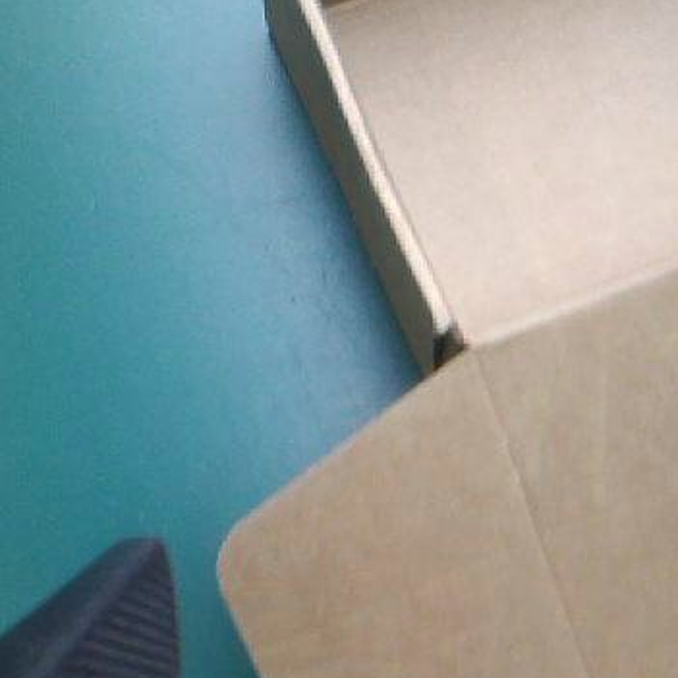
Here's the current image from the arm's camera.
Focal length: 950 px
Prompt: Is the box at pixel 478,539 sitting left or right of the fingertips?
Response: right

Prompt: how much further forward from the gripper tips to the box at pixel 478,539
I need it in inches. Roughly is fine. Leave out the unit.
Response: 6

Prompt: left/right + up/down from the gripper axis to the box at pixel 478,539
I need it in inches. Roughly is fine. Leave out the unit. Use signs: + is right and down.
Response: [1, 4]

